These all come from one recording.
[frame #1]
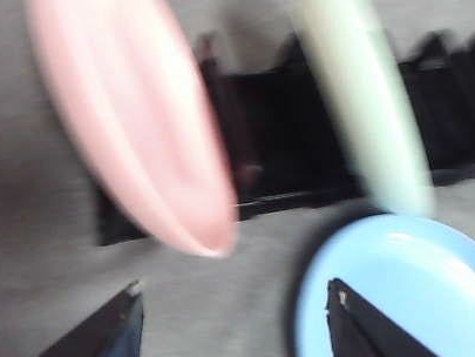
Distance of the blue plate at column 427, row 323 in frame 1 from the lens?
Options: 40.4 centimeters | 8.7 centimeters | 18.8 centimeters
40.4 centimeters

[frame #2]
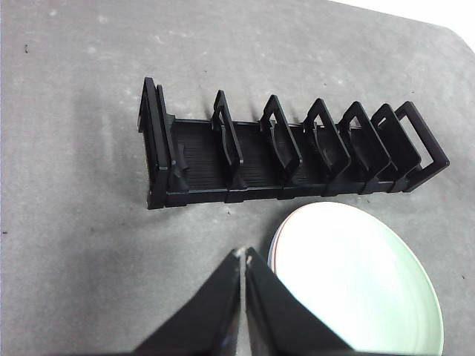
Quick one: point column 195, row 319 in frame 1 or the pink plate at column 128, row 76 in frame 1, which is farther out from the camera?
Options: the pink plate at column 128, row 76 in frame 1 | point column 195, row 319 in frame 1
point column 195, row 319 in frame 1

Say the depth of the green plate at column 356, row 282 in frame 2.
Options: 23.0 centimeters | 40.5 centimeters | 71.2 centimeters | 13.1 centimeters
40.5 centimeters

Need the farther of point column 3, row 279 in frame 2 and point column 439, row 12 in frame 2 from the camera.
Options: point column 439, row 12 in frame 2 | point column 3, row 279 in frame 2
point column 439, row 12 in frame 2

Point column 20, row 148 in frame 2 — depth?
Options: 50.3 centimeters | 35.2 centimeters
35.2 centimeters

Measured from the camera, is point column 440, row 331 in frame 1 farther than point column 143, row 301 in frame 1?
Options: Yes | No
Yes

